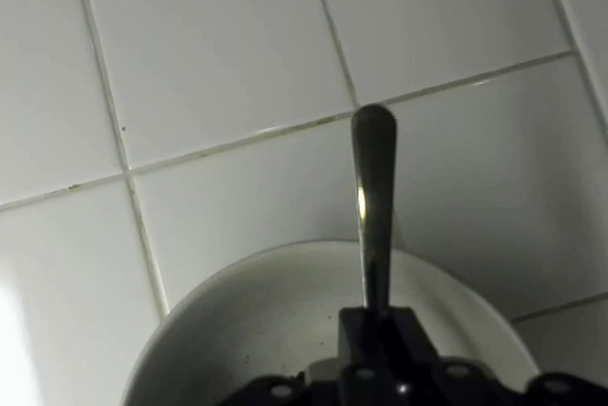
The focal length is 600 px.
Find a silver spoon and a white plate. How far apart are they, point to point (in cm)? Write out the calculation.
Silver spoon: at (374, 125), depth: about 16.7 cm
White plate: at (250, 328), depth: about 23.7 cm
Gap in the image plane: about 7.3 cm
Depth gap = 23.7 - 16.7 = 7.0 cm
Straight-line distance = sqrt(gap in the image plane^2 + depth gap^2) = sqrt(7.3^2 + 7.0^2) = 10.1 cm
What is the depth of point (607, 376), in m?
0.254
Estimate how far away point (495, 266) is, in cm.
26.4
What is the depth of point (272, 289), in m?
0.222
